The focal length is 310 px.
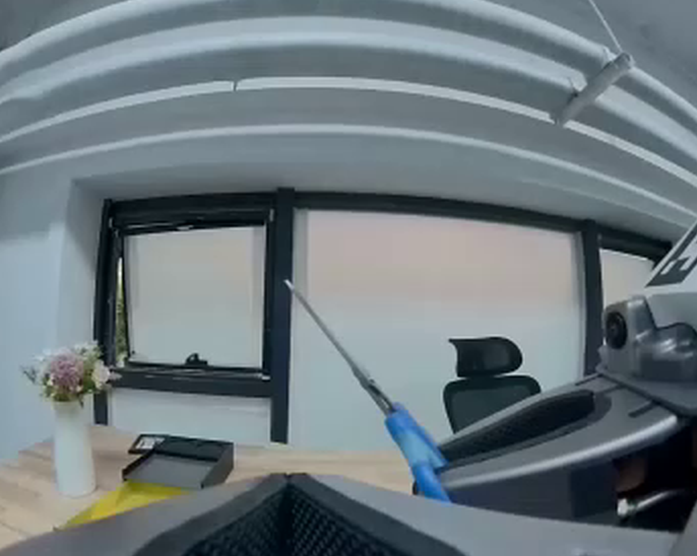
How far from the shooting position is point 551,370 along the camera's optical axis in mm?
1544

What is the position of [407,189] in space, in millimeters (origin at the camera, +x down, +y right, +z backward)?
(-419, 282, -1483)

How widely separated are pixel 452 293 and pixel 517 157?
2.287ft

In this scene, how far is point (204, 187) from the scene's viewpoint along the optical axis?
1330mm

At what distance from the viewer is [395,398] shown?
137.0 centimetres

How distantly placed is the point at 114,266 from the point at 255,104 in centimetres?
104.5

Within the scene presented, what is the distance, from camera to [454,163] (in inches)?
50.62

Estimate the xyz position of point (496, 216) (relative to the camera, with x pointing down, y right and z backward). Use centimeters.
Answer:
(-33.7, 78.6, -162.5)

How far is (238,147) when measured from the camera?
115.9 cm

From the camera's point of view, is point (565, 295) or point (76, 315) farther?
point (565, 295)

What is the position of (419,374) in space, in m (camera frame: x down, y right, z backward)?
(0.444, 0.344, -1.412)

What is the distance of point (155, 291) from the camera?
138.5 cm

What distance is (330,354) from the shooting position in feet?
4.46

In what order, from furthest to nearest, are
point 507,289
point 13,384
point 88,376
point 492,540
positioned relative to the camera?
point 507,289
point 13,384
point 88,376
point 492,540

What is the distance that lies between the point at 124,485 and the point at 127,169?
3.972 ft

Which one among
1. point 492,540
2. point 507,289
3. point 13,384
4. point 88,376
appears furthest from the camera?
point 507,289

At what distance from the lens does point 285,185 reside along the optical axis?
139.1 centimetres

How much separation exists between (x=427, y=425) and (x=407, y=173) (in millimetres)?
1139

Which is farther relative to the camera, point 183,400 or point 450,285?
point 450,285

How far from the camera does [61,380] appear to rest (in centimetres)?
41.5

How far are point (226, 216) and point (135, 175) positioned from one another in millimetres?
450

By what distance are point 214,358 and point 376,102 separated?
4.447 feet

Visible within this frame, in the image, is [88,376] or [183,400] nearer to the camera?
[88,376]
